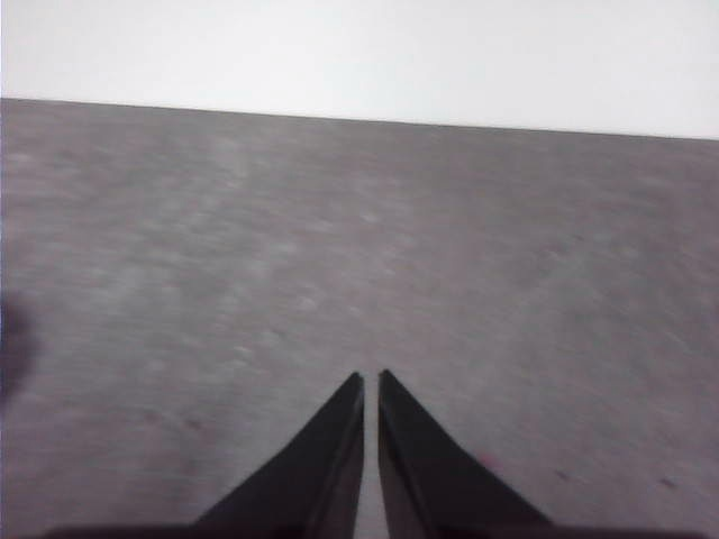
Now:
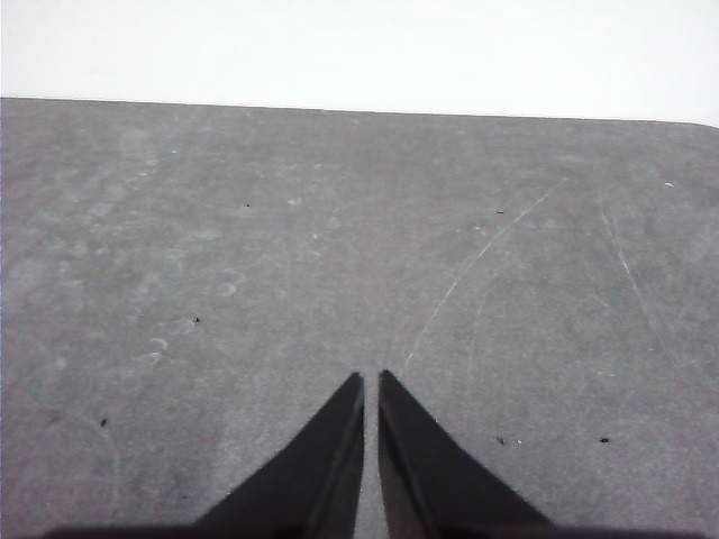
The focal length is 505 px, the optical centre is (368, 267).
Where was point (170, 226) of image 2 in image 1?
[256, 237]
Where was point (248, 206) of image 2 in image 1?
[328, 220]
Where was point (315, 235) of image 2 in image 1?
[389, 253]
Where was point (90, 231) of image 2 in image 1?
[185, 240]
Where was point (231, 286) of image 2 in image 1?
[310, 301]
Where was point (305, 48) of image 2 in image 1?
[387, 64]
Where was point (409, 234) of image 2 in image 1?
[481, 256]
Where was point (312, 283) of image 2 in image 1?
[384, 301]
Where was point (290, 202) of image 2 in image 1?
[367, 218]
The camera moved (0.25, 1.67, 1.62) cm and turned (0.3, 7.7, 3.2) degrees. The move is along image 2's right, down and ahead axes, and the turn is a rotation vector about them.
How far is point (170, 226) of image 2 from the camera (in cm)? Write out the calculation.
Same point in image 1: (256, 237)
Lens distortion: small
With the camera's turn undone = (256, 237) rotated by (-0.3, -7.7, -3.2) degrees = (181, 247)
Parallax in y = 247 - 226 = 21 px
Pixels from centre = 247 - 267 = -20 px
Depth = (focal length · move down - pixels from centre · move ahead) / parallax = (505 · 1.67 - (-20) · 1.62) / 21 = (843.35 - (-32.4)) / 21 = 875.75 / 21 = 41.7 cm
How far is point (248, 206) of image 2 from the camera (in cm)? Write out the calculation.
Same point in image 1: (328, 220)
Lens distortion: small
With the camera's turn undone = (328, 220) rotated by (-0.3, -7.7, -3.2) degrees = (256, 226)
Parallax in y = 226 - 206 = 20 px
Pixels from centre = 226 - 267 = -41 px
Depth = (focal length · move down - pixels from centre · move ahead) / parallax = (505 · 1.67 - (-41) · 1.62) / 20 = (843.35 - (-66.42)) / 20 = 909.77 / 20 = 45.5 cm
